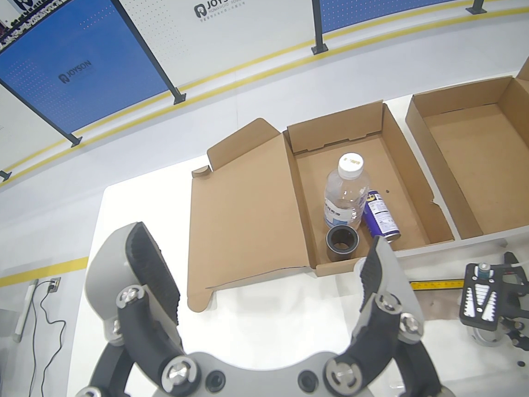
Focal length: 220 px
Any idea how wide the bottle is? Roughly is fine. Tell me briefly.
Just about 6 cm.
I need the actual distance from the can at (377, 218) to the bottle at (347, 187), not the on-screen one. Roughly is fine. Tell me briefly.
Roughly 12 cm in a straight line.
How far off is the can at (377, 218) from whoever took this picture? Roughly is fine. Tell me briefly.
Roughly 37 cm from the viewpoint.
